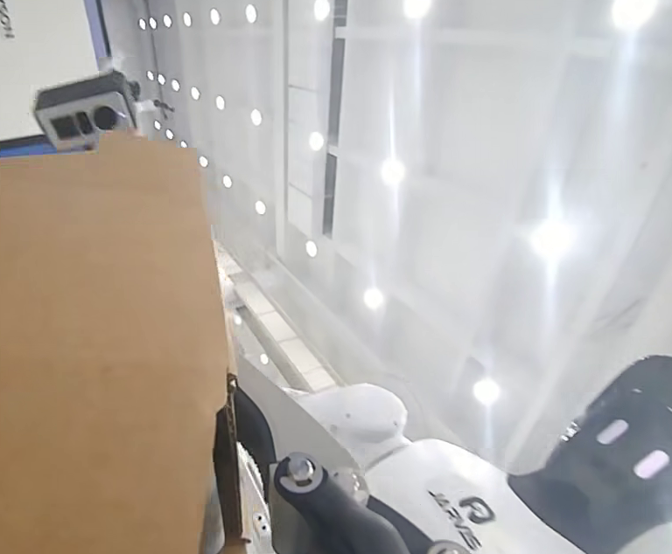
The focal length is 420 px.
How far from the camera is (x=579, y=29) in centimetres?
426.5

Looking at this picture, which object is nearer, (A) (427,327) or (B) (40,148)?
(B) (40,148)

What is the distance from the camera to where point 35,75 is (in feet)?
7.483

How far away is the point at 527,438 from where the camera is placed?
4.905 metres

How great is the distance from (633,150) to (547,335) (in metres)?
1.826

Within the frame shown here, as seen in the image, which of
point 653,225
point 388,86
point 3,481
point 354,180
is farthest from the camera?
point 354,180

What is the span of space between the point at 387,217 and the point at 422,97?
1427mm

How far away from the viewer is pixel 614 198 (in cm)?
435.0

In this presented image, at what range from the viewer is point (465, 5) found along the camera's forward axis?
4832 millimetres

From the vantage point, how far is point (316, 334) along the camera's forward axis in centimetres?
721.7

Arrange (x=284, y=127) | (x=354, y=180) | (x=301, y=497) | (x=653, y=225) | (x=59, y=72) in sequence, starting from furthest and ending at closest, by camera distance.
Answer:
(x=284, y=127) → (x=354, y=180) → (x=653, y=225) → (x=59, y=72) → (x=301, y=497)

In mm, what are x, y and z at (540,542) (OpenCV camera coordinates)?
(214, 270, 421)

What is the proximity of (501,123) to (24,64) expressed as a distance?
4.168 m

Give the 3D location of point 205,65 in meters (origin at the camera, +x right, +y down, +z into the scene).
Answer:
(-2.431, -3.940, 8.191)

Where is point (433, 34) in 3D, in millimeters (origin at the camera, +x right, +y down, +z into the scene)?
(1001, -2539, 5107)

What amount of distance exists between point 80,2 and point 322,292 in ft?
17.776

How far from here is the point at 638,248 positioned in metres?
4.301

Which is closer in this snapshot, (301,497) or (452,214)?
(301,497)

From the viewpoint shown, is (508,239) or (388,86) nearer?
(508,239)

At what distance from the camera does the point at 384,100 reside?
5709 millimetres

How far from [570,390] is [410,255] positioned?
2365mm

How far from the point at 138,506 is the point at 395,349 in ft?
20.559

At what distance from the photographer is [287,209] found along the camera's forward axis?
748.0 centimetres
